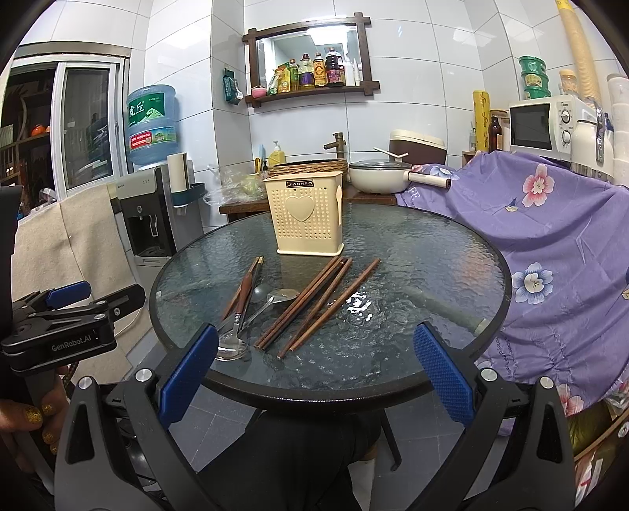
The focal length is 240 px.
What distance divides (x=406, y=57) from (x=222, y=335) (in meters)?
1.568

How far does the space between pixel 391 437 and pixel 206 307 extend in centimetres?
71.8

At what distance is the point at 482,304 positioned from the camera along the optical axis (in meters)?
0.283

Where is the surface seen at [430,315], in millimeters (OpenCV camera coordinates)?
(152, 81, 285)

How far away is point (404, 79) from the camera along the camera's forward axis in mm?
1051

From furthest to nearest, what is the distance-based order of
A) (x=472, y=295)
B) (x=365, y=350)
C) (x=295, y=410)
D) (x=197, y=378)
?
1. (x=472, y=295)
2. (x=365, y=350)
3. (x=295, y=410)
4. (x=197, y=378)

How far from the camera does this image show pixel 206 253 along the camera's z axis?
21.78 inches

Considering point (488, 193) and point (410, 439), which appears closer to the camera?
point (410, 439)

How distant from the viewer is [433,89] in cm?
103.7

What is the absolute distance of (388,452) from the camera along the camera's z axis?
0.599 meters

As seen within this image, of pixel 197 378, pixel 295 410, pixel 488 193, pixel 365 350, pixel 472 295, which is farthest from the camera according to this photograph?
pixel 488 193

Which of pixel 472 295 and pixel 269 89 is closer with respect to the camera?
pixel 472 295

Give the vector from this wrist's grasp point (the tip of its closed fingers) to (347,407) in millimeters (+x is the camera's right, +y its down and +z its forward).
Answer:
(30, 105, 61)

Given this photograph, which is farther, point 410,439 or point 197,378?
point 410,439

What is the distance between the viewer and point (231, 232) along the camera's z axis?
692 mm

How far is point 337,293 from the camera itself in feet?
1.176

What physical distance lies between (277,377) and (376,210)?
0.656m

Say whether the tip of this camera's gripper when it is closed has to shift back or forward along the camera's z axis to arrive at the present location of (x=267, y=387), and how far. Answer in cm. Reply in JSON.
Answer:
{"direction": "forward", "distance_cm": 7.6}

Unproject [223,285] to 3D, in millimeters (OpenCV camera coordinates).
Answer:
(-161, 56, 406)

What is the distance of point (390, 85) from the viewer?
3.563 feet

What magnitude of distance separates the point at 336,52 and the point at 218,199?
3.364 feet

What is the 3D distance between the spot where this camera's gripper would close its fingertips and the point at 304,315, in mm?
192

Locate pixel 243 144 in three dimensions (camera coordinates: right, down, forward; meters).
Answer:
(-0.413, -0.639, 1.267)

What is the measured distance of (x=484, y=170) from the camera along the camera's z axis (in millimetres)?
871

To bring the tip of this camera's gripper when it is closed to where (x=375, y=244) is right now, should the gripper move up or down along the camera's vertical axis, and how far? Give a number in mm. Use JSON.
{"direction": "up", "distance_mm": 56}

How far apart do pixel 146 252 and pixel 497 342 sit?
152.5cm

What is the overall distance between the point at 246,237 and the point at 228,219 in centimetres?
59.8
